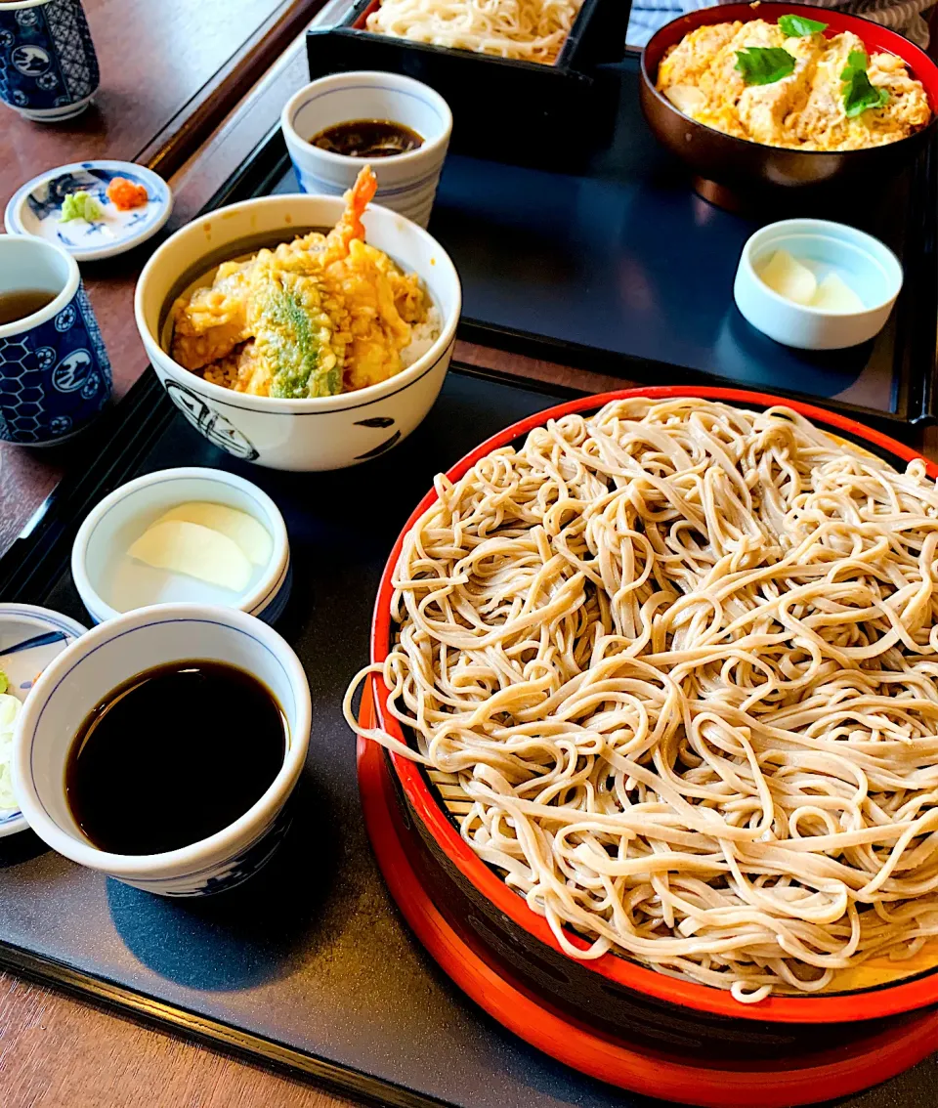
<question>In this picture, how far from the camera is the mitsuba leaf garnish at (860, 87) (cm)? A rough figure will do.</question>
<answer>57</answer>
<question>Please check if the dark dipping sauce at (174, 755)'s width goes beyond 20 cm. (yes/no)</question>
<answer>No</answer>
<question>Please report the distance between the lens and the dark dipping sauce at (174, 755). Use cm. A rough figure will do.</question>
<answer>39</answer>
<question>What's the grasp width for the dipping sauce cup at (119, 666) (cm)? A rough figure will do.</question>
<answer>8</answer>
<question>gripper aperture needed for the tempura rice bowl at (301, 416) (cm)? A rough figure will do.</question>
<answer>11</answer>
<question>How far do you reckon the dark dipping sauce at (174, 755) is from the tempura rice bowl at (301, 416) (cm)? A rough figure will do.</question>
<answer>12</answer>
